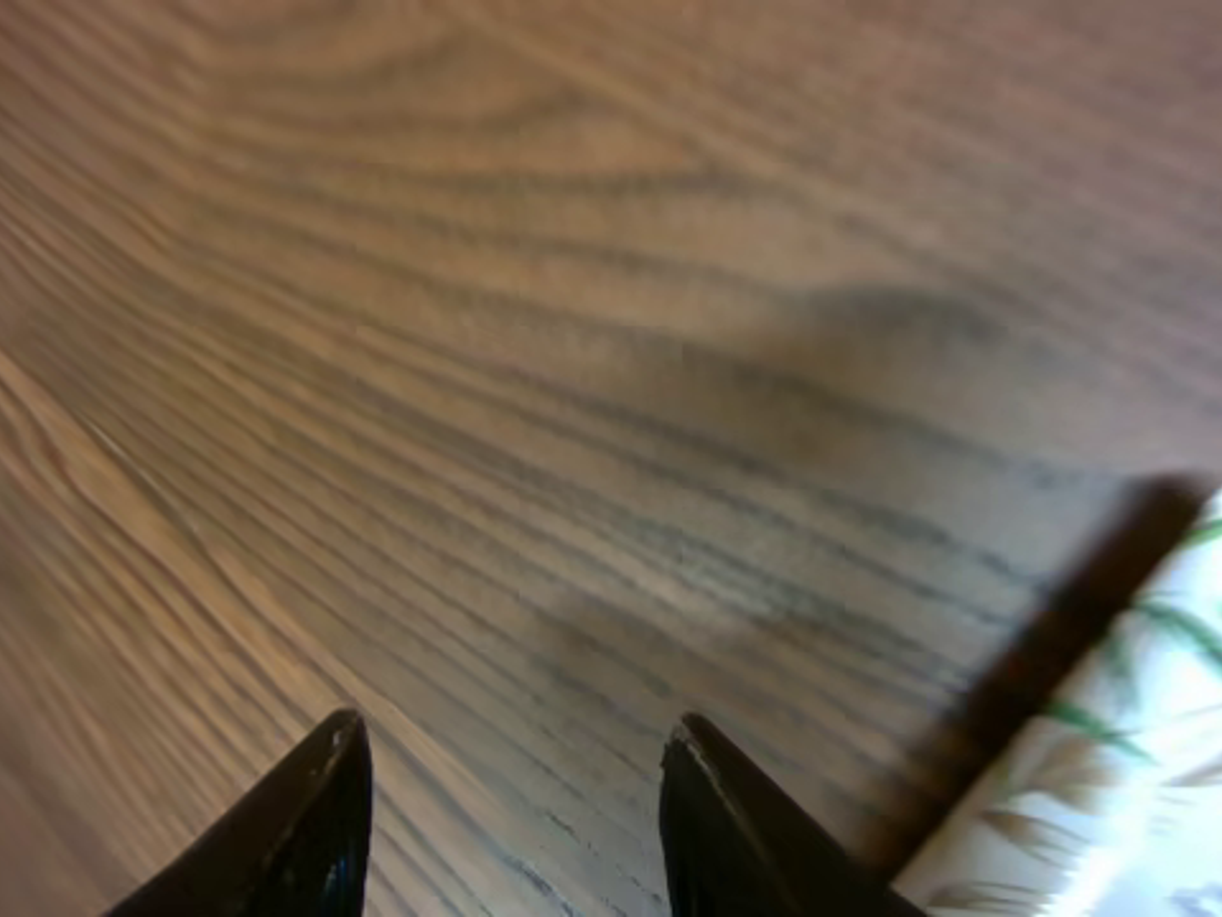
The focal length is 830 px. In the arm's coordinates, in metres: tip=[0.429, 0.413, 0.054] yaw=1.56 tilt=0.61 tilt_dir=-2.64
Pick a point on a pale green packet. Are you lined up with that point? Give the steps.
Pale green packet: pixel (1149, 806)
Spot straight below the gripper: (619, 676)
Offset right in the picture ≈ 0.077 m
Offset up in the picture ≈ -0.012 m
Picture right, in the arm's axes = (cos(yaw), sin(yaw)) = (cos(1.56), sin(1.56)) = (0.011, 1.000)
Picture up, in the arm's axes = (-sin(yaw), cos(yaw)) = (-1.000, 0.011)
Move = offset right × picture right + offset up × picture up = 0.077 × (0.011, 1.000) + (-0.012) × (-1.000, 0.011) = (0.013, 0.077) m
Target = tip + move = (0.429, 0.413) + (0.013, 0.077) = (0.442, 0.490) m
Distance to move = √(0.013² + 0.077²) = 0.078 m
Lined up (within 0.02 m)? 0.078 ≥ 0.02, so no
